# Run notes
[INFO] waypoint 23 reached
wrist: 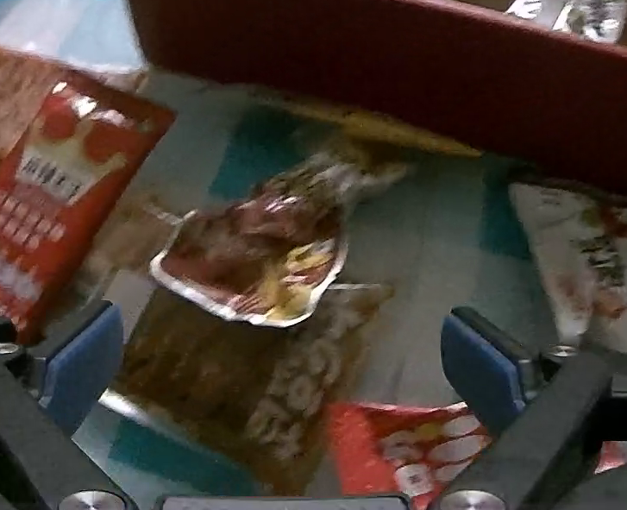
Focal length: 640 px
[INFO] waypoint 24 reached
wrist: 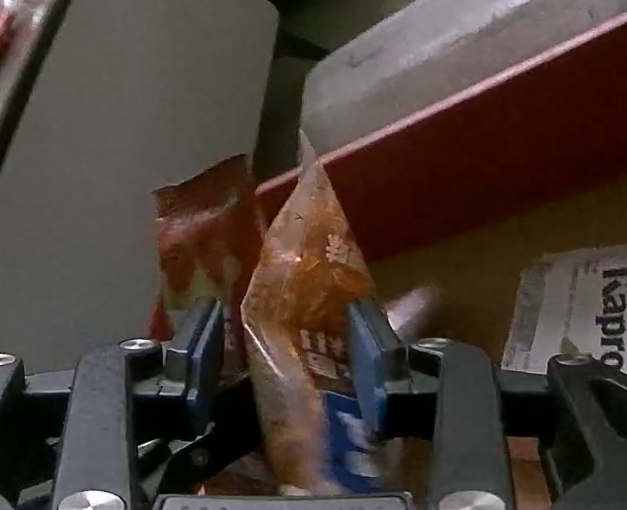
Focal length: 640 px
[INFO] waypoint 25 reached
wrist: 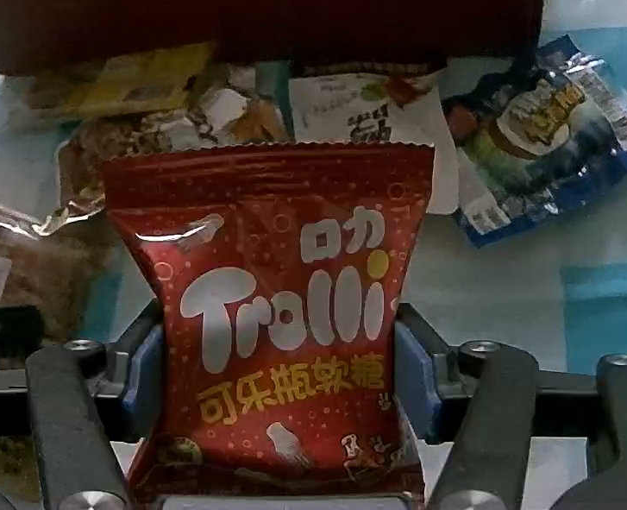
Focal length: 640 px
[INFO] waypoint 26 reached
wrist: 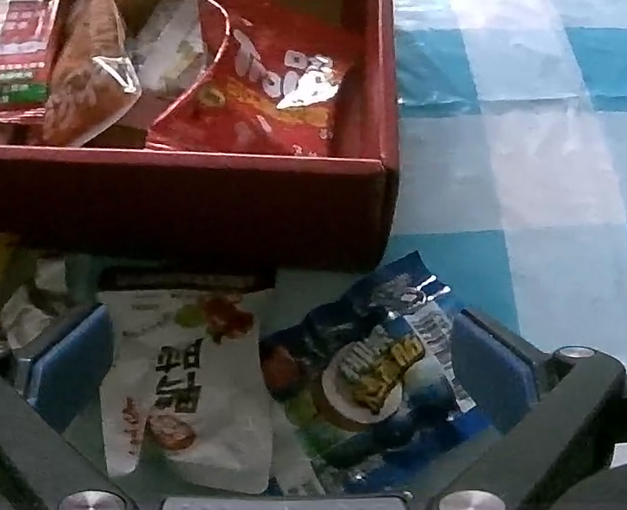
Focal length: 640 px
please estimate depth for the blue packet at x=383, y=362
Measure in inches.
~8.3 inches.
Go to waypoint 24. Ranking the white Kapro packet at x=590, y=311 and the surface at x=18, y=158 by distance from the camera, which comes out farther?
The surface at x=18, y=158.
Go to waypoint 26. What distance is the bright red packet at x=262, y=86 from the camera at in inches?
~9.5 inches.
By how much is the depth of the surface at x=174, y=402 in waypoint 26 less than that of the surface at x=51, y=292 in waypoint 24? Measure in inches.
12.9 inches.
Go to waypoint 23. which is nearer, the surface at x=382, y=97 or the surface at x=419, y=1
The surface at x=419, y=1.
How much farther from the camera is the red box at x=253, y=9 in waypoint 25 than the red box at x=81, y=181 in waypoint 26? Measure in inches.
2.2 inches.
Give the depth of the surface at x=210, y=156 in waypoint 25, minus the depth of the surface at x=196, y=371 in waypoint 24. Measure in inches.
0.9 inches.
